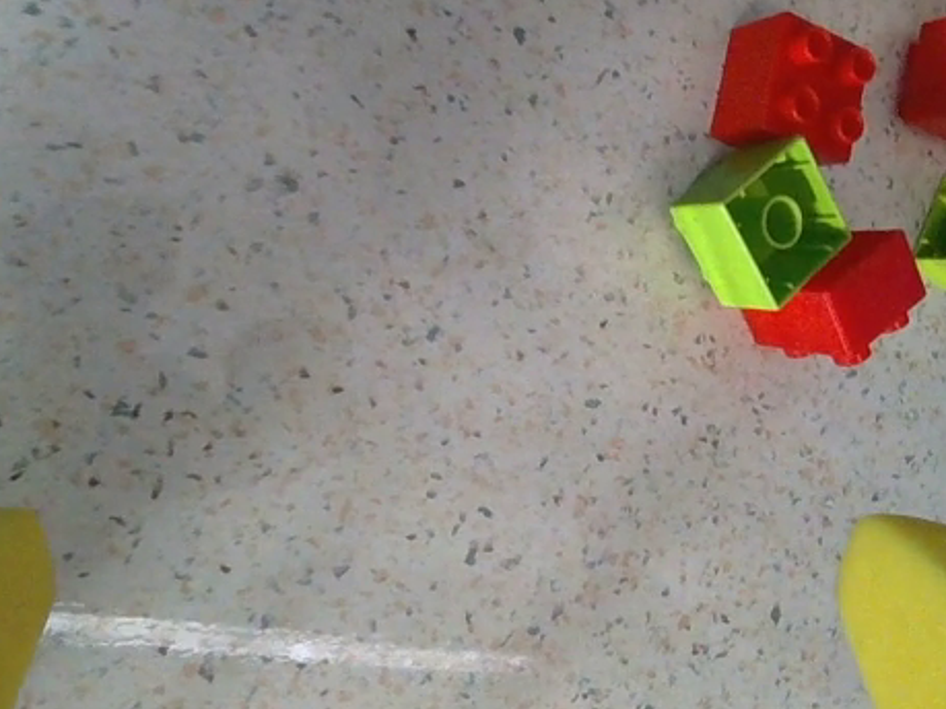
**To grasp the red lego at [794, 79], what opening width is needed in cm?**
3.5

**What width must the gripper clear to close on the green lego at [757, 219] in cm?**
3.7

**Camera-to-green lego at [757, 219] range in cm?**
19.4

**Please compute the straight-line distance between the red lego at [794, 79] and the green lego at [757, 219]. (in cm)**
3.8

